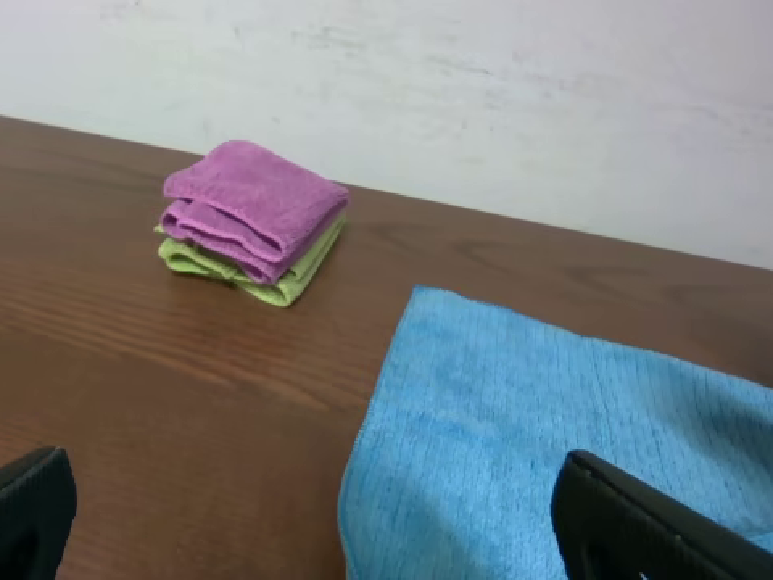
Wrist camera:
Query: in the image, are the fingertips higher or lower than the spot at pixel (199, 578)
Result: The fingertips are higher in the image.
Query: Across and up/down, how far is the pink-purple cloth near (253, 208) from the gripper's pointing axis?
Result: It's 42 millimeters left and 42 millimeters down in the gripper's frame.
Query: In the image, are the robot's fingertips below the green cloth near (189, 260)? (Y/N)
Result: Y.
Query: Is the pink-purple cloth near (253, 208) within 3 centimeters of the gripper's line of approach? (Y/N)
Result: N
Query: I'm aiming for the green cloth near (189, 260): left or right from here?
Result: Left, as far as I can tell.
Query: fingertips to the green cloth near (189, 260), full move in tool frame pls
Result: The TCP reaches the green cloth near (189, 260) after a tool-frame translation of 96 millimeters left, 89 millimeters down and 313 millimeters forward.
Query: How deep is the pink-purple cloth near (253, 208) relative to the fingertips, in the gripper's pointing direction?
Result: Around 299 millimeters forward.
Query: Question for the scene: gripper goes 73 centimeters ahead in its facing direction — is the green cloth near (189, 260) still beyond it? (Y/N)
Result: N
